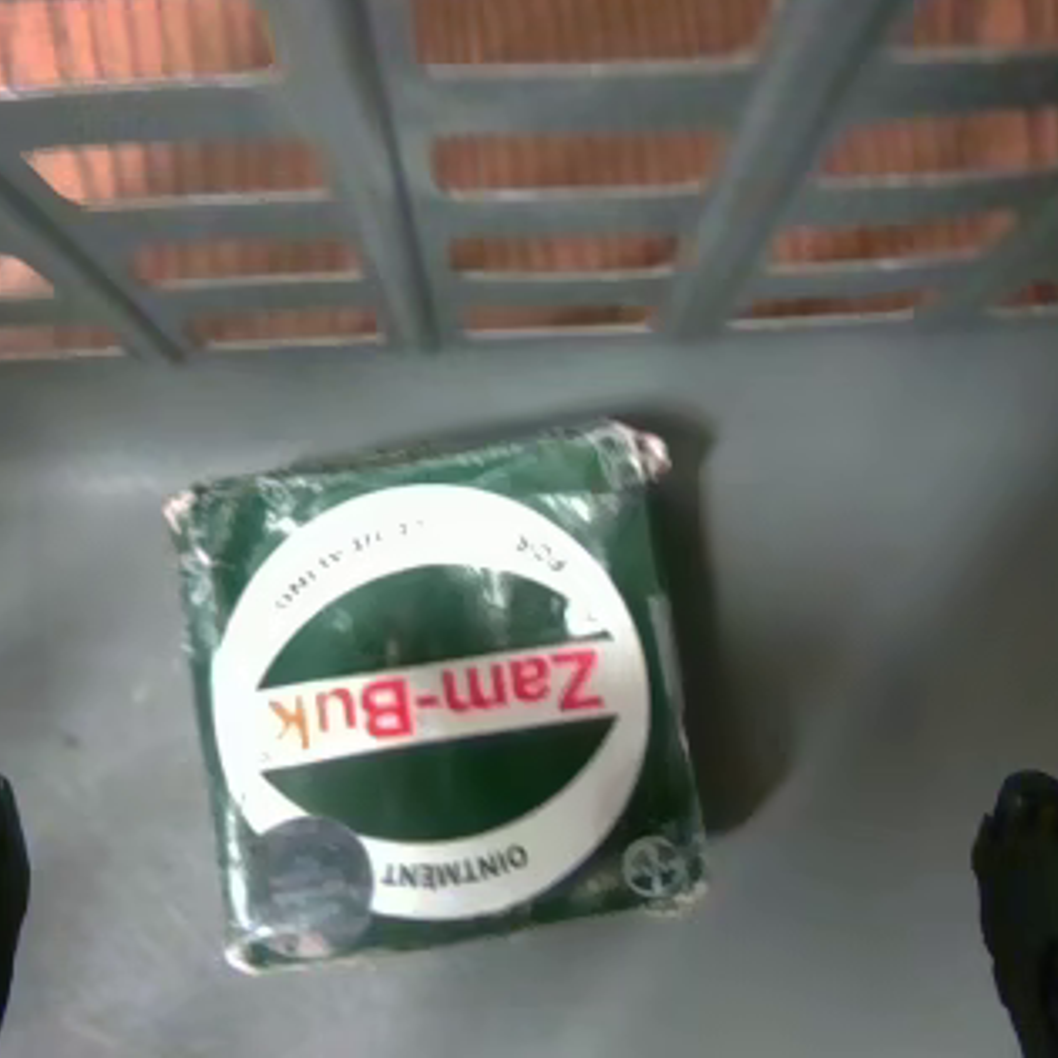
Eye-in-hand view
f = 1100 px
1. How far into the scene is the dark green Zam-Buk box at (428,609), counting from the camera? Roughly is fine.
0.14 m
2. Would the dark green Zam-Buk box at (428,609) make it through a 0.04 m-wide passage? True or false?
False
